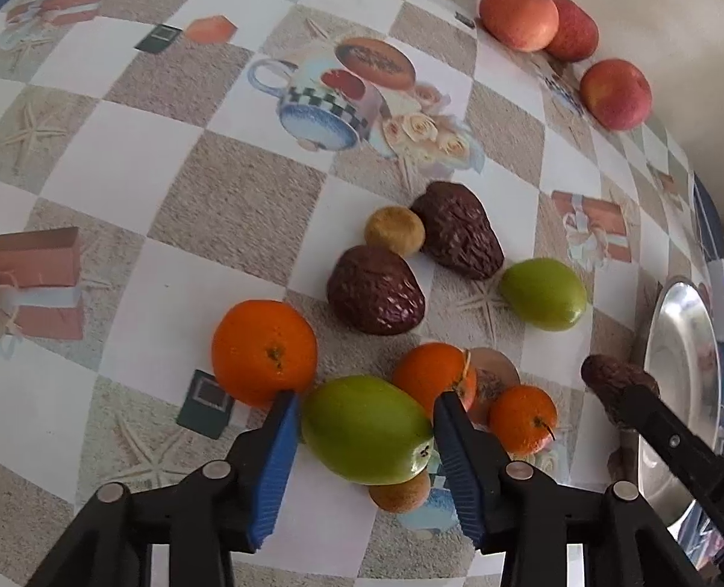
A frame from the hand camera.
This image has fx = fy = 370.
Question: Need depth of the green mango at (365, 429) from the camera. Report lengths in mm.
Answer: 109

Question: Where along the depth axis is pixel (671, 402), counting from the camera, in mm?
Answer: 256

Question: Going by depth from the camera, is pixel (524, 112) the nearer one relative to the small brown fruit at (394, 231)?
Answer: No

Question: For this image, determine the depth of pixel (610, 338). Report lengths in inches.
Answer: 9.0

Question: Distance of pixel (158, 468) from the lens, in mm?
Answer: 121

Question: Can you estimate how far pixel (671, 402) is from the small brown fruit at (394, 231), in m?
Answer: 0.335

